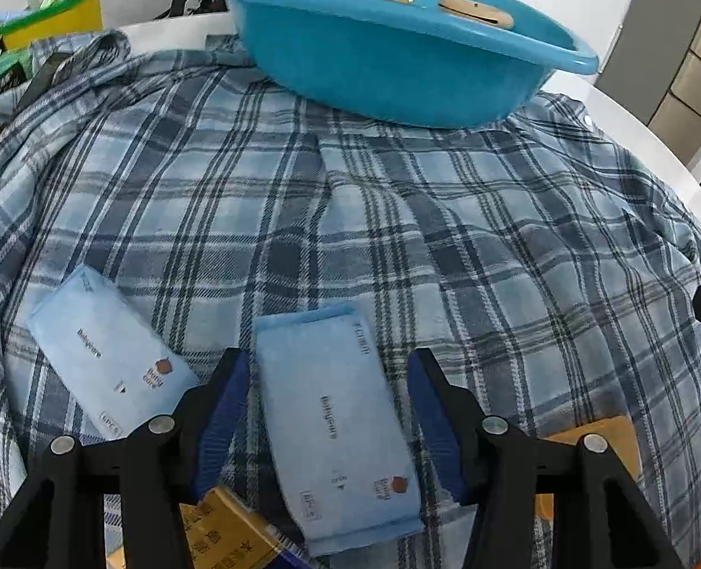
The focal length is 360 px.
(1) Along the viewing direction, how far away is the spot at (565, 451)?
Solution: 6.6 cm
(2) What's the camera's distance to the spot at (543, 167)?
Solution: 23.4 cm
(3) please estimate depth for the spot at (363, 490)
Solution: 9.5 cm
